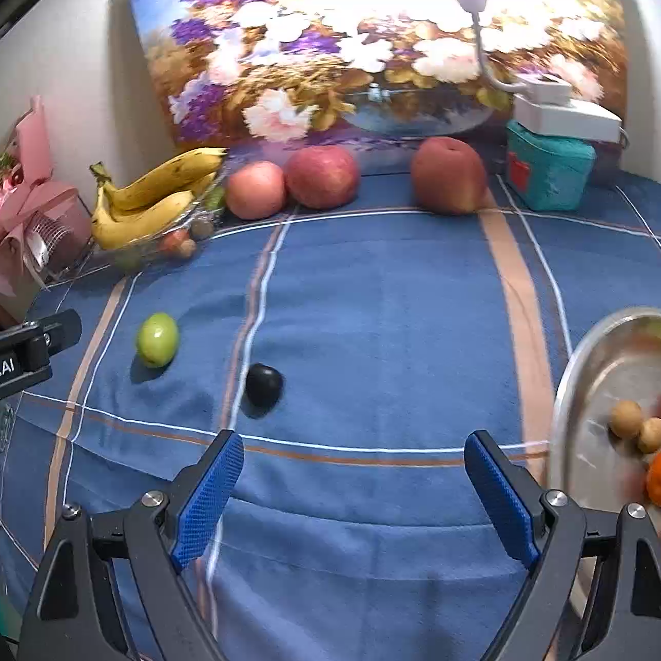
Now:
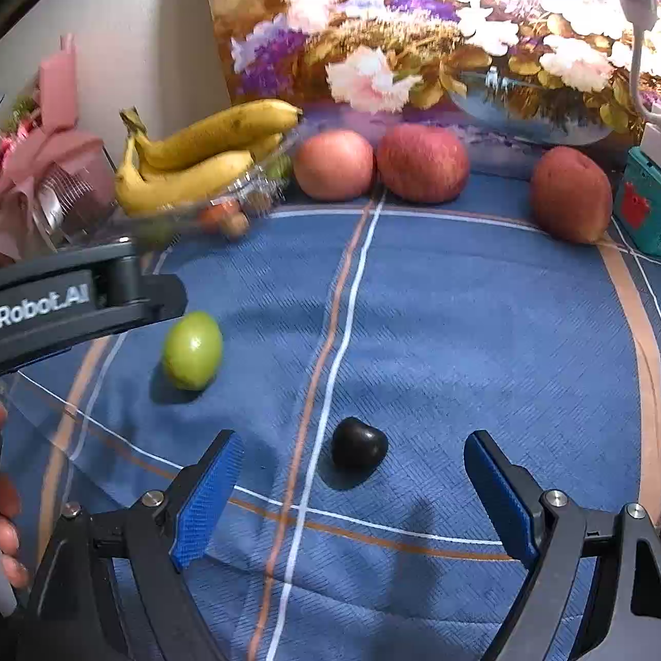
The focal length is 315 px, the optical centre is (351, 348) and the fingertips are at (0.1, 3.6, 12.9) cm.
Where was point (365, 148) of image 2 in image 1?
[275, 174]
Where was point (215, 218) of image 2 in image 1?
[169, 245]
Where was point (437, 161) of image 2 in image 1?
[327, 174]
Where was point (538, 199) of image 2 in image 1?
[416, 186]
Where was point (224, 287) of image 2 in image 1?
[179, 294]
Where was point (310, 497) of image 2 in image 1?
[235, 426]
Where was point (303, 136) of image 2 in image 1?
[231, 171]
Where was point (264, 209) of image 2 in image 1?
[206, 233]
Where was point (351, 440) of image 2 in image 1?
[255, 378]
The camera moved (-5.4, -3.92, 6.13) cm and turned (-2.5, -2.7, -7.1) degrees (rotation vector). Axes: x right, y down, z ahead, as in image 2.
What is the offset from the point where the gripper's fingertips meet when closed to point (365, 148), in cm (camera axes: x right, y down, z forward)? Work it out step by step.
Same point in image 1: (275, 174)
Lens distortion: too large to triangulate
Depth by eye ≈ 22.6 cm
Right of the camera ≈ 1.1 cm
Down from the camera ≈ -16.8 cm
Offset = (right, down, depth) - fingertips = (1.1, -16.8, 22.6) - (0.1, 3.6, 12.9) = (1.0, -20.4, 9.7) cm
Between the fingers? no
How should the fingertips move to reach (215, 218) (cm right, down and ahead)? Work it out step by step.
Same point in image 1: (169, 245)
Lens distortion: too large to triangulate
Depth by eye ≈ 23.8 cm
Right of the camera ≈ -11.8 cm
Down from the camera ≈ -11.2 cm
Offset = (right, down, depth) - fingertips = (-11.8, -11.2, 23.8) - (0.1, 3.6, 12.9) = (-11.9, -14.8, 10.9) cm
Between the fingers? no
